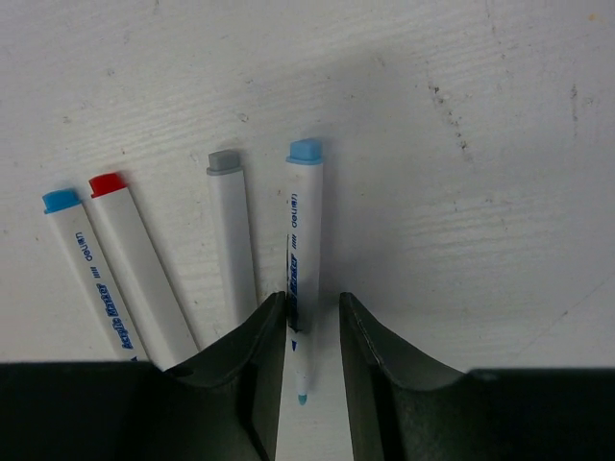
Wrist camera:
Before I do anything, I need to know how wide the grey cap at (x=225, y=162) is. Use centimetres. 1.1 cm
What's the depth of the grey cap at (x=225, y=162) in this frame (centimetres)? 13.1 cm
